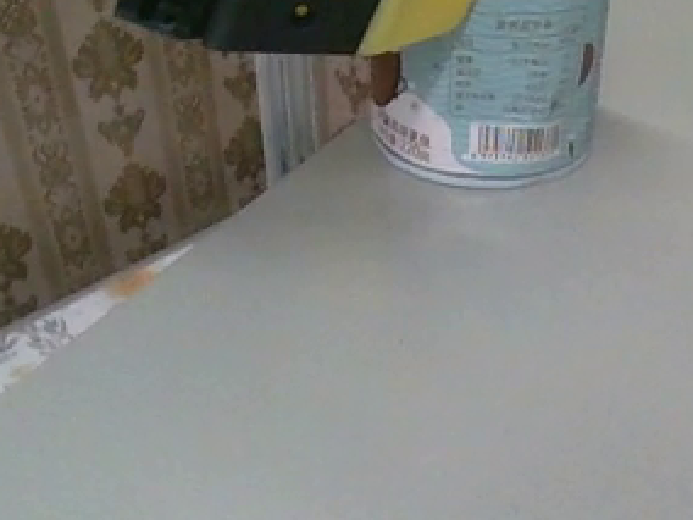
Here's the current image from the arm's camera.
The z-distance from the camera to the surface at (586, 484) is 7.5 in.
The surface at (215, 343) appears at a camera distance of 9.3 in.
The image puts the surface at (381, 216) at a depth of 11.1 in.
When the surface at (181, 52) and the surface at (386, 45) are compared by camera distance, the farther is the surface at (181, 52).
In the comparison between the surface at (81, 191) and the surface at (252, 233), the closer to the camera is the surface at (252, 233).
